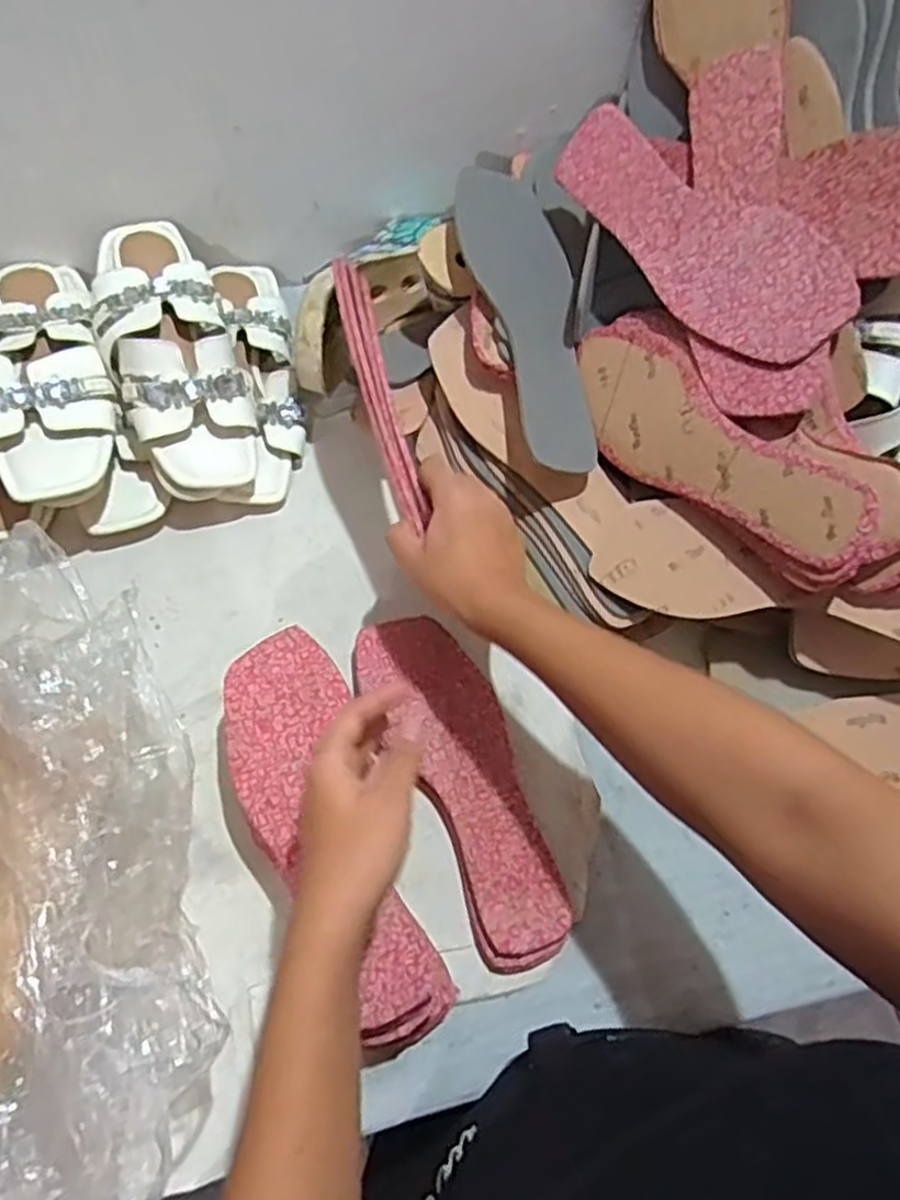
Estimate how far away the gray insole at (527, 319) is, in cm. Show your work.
Endpoints: (484, 167), (587, 473)
Real size ≈ 24.0 cm
Apparent size = √((587 − 484)² + (473 − 167)²) = 323 px
Focal length ≈ 790 px
Depth = focal length × real size / apparent size = 790 × 24.0 / 323 = 58.7 cm
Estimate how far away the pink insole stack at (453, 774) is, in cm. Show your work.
Endpoints: (392, 620), (550, 960)
Real size ≈ 26.3 cm
Apparent size = √((550 − 392)² + (960 − 620)²) = 375 px
Depth = focal length × real size / apparent size = 790 × 26.3 / 375 = 55.4 cm
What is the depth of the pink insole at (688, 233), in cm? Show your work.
Endpoints: (559, 159), (841, 327)
Real size ≈ 22.3 cm
Apparent size = √((841 − 559)² + (327 − 159)²) = 328 px
Depth = focal length × real size / apparent size = 790 × 22.3 / 328 = 53.7 cm
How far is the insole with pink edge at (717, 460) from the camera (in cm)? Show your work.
Endpoints: (581, 346), (899, 554)
Real size ≈ 26.0 cm
Apparent size = √((899 − 581)² + (554 − 346)²) = 380 px
Depth = focal length × real size / apparent size = 790 × 26.0 / 380 = 54.1 cm
